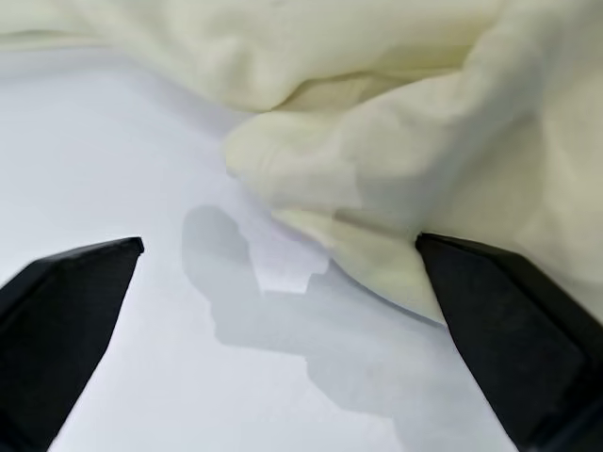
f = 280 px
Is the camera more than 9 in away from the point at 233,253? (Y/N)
N.
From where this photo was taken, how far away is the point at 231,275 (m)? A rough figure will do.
0.13 m from the camera.
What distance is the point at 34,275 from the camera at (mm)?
I'd estimate 62 mm.
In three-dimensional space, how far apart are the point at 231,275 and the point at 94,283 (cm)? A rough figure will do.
Roughly 6 cm.
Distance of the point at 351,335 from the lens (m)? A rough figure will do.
Approximately 0.12 m.
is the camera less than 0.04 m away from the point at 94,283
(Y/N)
N.
